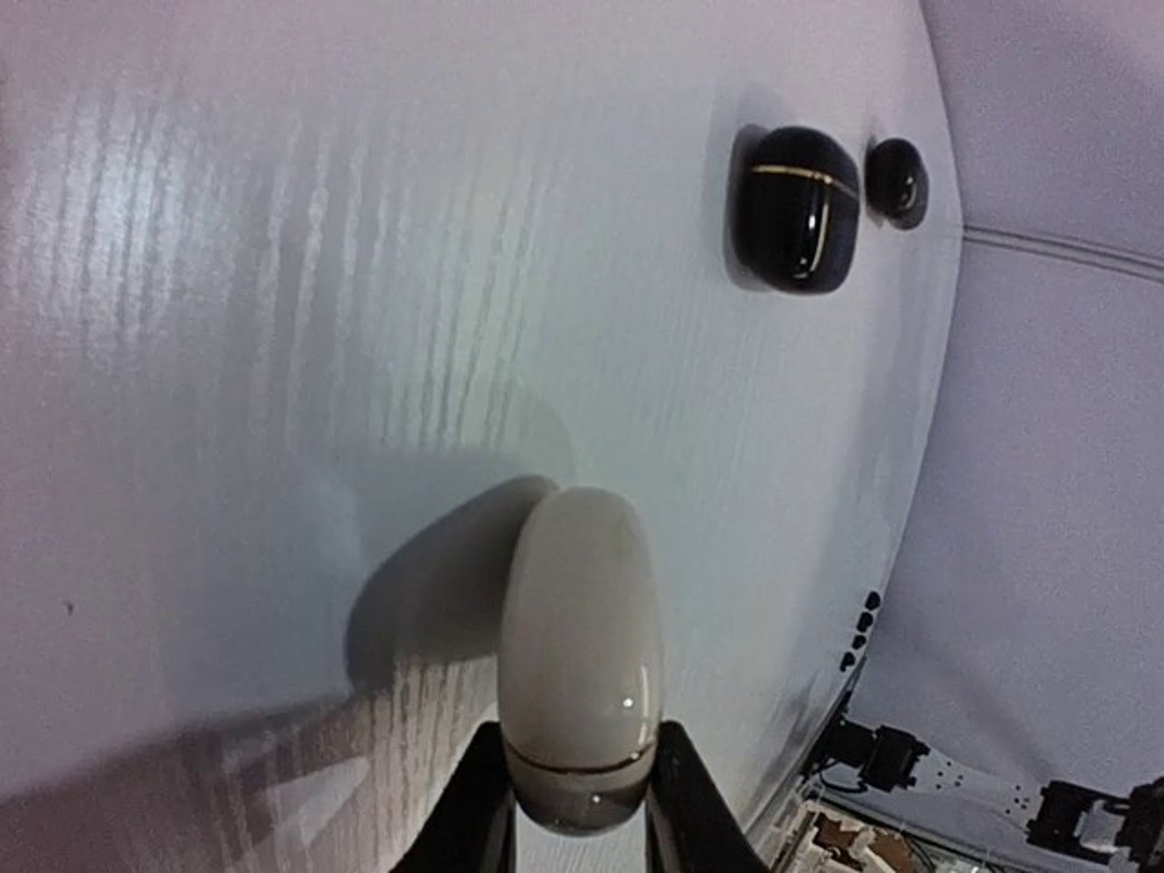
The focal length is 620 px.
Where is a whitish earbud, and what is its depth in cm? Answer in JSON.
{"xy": [579, 662], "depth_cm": 7.0}
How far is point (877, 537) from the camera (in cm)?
55.6
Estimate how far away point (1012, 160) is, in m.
0.54
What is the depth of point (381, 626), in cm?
8.7
